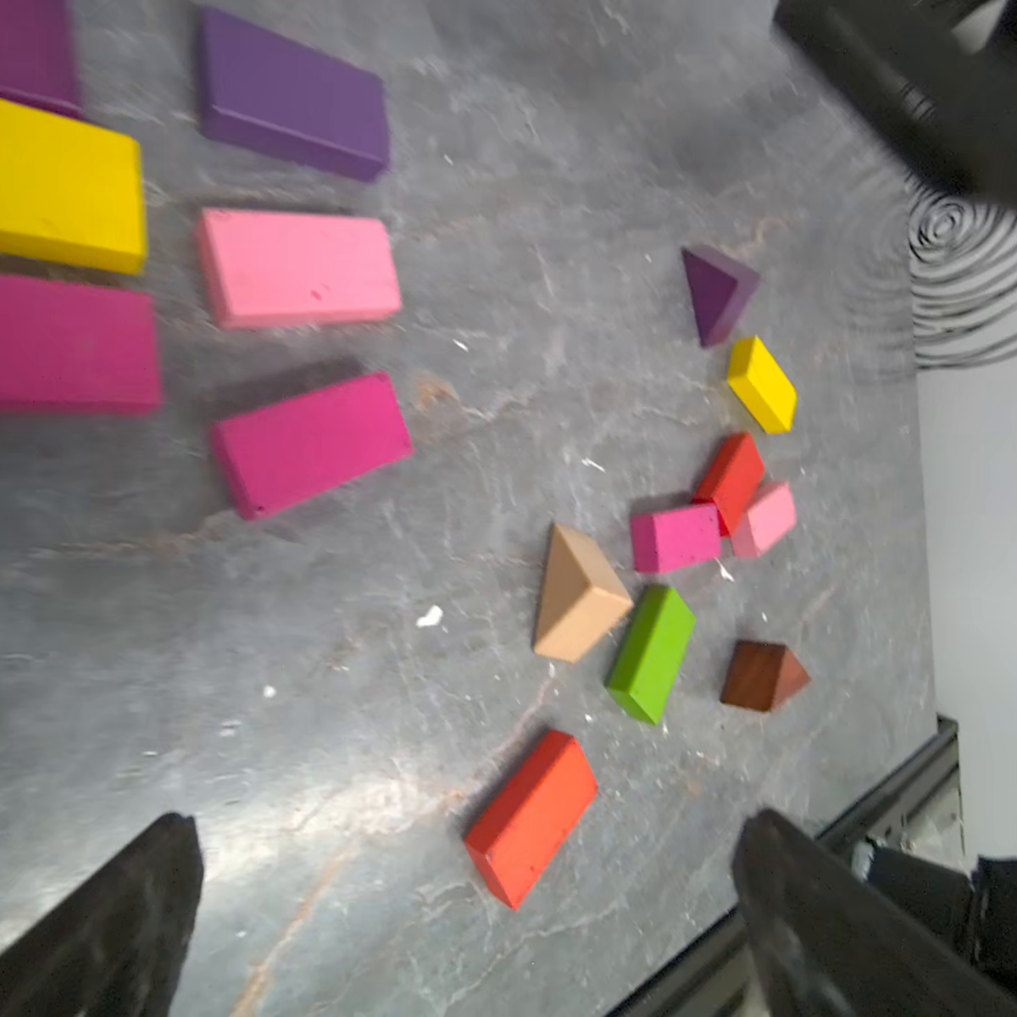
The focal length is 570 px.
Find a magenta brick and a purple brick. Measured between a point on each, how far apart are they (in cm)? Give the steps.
Magenta brick: at (675, 538), depth: about 29.7 cm
Purple brick: at (286, 100), depth: about 17.9 cm
Gap across the image: about 21.4 cm
Depth gap = 29.7 - 17.9 = 11.8 cm
Total distance = sqrt(gap across the image^2 + depth gap^2) = sqrt(21.4^2 + 11.8^2) = 24.4 cm
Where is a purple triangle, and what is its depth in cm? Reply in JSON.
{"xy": [720, 280], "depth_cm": 32.8}
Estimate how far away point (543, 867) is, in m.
0.23
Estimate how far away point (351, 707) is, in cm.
19.9
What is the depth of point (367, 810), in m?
0.20
